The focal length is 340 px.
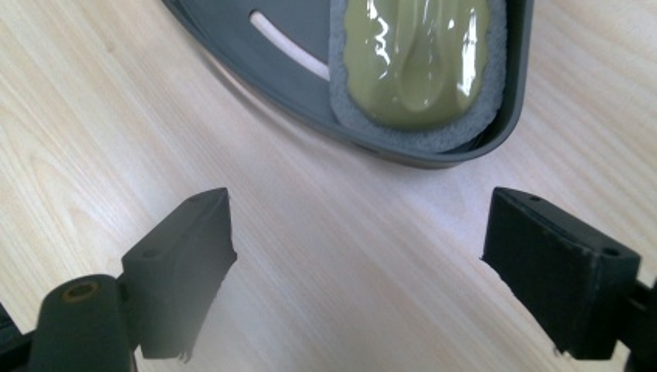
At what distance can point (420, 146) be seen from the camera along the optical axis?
0.150m

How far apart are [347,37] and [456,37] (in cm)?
4.6

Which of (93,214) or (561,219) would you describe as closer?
(561,219)

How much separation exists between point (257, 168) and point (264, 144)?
1.3cm

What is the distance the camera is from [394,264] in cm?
17.7

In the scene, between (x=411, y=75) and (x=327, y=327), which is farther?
(x=327, y=327)

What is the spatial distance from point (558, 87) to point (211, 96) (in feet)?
0.603

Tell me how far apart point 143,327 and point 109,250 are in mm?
158

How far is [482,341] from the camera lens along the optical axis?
170 millimetres

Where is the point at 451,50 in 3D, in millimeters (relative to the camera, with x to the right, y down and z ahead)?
(47, -52, 129)

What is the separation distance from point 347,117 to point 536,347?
14.8cm

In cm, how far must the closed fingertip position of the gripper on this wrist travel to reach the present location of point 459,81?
6.7

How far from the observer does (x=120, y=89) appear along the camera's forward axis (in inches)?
7.77

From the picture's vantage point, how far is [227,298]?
0.612ft

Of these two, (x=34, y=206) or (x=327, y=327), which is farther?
(x=34, y=206)

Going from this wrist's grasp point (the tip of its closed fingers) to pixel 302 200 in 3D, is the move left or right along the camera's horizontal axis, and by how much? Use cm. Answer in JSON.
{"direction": "left", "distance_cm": 2.2}

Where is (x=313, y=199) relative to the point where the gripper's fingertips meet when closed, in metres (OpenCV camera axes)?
(-0.016, 0.001, 0.070)

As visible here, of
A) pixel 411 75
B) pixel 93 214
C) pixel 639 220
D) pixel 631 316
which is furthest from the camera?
pixel 93 214

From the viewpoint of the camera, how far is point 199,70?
192 mm

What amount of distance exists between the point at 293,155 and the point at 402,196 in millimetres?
62

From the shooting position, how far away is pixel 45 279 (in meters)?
0.199

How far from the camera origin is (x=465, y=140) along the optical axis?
0.489 feet

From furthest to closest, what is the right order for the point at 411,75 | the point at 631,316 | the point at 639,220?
the point at 639,220
the point at 411,75
the point at 631,316

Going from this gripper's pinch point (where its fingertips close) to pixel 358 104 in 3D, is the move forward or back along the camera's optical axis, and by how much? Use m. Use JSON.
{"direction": "forward", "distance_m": 0.036}

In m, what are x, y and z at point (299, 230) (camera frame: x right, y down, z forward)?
(-0.015, 0.024, 0.183)

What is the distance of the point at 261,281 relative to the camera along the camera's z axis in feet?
0.605

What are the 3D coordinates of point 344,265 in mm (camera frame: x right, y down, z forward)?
(9, 43, 180)
